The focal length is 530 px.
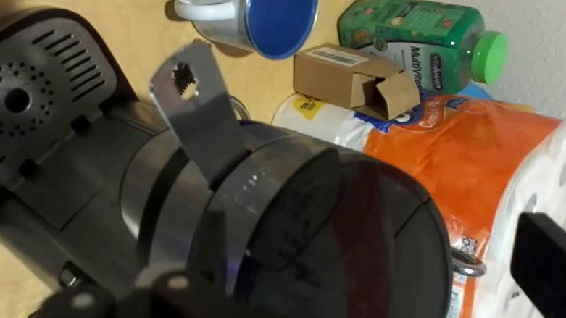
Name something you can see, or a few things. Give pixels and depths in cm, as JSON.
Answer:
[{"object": "whole drip tray", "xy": [15, 96], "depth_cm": 39.0}, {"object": "bottle", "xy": [410, 41], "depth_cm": 62.5}]

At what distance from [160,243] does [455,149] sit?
40.2cm

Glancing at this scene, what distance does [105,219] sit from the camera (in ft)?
1.160

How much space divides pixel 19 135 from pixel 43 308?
1.087 ft

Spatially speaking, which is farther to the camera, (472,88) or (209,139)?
(472,88)

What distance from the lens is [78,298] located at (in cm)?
10.5

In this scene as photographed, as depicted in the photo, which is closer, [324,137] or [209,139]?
[209,139]

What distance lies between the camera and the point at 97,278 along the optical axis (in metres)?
0.327

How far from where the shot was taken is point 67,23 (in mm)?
400

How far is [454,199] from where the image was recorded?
0.511 m

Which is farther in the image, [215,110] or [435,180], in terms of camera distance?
[435,180]

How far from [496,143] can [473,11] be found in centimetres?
17.3

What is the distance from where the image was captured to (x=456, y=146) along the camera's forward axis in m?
0.544

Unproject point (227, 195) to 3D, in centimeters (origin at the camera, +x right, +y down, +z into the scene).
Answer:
(-2.0, 1.3, 19.4)

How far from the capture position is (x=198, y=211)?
199 mm

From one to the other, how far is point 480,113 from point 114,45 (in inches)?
15.72

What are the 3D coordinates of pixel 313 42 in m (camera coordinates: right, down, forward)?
(0.038, -0.146, 0.668)

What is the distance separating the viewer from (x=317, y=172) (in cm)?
20.0
